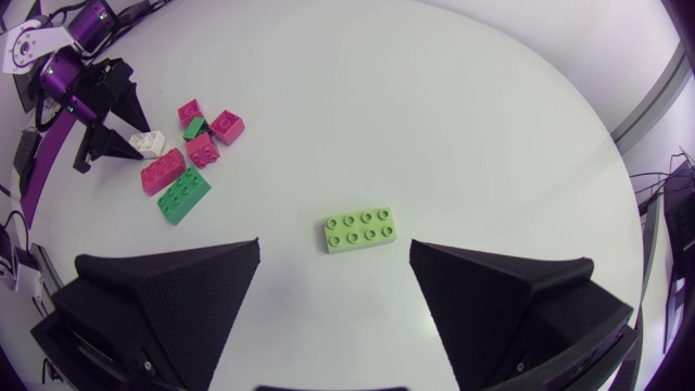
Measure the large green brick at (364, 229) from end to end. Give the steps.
Real size ~ 6.2 cm
Edge pixels: (324, 236), (393, 224)
Size in the image = sqrt((393 - 324)**2 + (236 - 224)**2) = 70 px
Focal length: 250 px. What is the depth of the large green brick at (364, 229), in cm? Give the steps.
Depth = focal length * real size / size in the image = 250 * 6.2 / 70 = 22.1 cm
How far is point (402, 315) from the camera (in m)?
0.20
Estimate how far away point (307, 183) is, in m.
0.26
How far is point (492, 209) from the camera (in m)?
0.24
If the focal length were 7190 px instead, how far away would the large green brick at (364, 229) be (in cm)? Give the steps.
Depth = focal length * real size / size in the image = 7190 * 6.2 / 70 = 636.8 cm
